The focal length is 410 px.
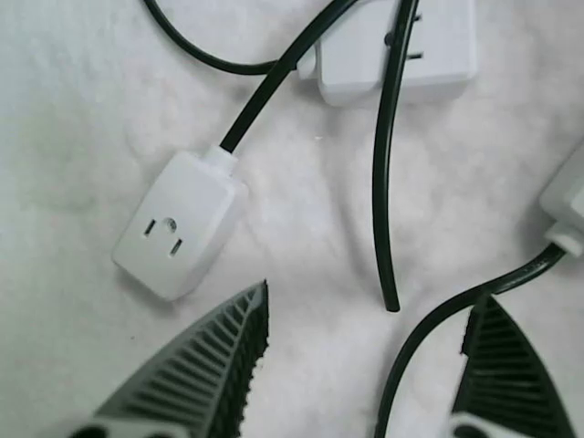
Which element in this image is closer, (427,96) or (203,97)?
(427,96)

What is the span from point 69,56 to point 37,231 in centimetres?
6.4

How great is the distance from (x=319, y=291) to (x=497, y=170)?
0.221 feet

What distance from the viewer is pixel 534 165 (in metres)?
0.126

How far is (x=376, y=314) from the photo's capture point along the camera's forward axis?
13.7 centimetres

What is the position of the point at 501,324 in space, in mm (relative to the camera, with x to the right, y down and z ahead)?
(50, 25, 95)

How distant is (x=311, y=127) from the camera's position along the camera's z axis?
0.135 meters

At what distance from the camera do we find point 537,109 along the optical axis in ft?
0.407

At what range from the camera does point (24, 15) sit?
148 mm

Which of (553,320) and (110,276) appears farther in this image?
(110,276)

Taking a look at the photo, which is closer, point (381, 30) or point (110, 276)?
point (381, 30)

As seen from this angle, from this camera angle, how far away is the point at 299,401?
144 millimetres

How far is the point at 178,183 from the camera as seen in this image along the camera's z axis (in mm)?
126

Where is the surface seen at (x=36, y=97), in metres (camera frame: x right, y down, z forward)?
(-0.089, -0.042, 0.150)

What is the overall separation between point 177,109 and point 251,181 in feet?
0.117

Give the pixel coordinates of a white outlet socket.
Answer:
[178, 227]

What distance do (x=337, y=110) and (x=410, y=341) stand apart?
0.077m

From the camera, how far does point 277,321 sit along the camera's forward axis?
14.2 centimetres
